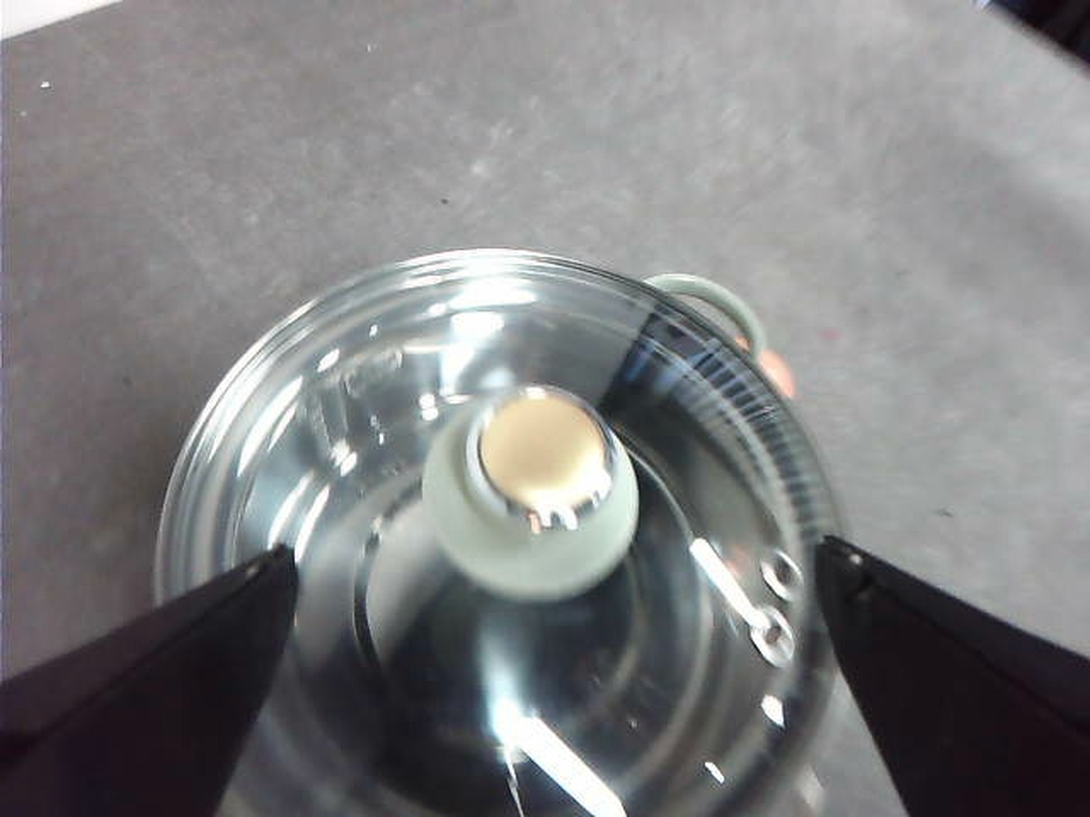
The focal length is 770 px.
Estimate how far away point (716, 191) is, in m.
0.571
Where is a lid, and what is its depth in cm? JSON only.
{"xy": [550, 502], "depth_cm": 22.8}
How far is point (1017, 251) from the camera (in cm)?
58.5
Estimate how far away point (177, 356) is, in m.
0.444
